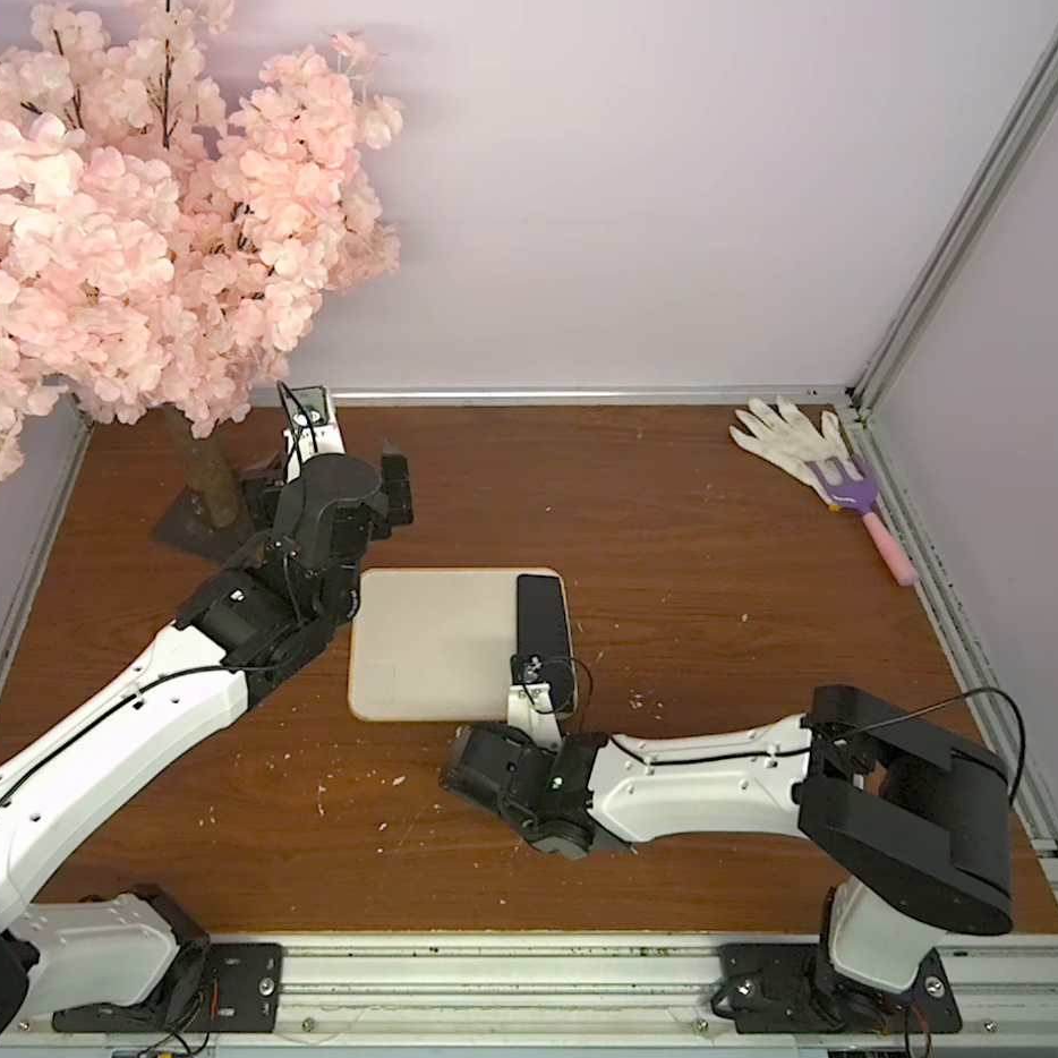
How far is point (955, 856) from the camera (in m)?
0.450
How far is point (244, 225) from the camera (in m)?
0.740
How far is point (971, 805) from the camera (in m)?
0.468
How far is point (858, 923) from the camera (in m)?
0.575
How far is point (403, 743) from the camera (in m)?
0.904
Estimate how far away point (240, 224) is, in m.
0.739
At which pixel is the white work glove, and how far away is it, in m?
(781, 438), 1.179 m
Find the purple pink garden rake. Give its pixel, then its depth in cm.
(858, 491), 111.1 cm
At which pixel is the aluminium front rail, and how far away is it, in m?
(343, 987), 0.767 m
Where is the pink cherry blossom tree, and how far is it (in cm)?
(117, 199), 55.8 cm
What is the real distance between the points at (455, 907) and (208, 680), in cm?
44.6
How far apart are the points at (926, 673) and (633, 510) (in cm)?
38.4
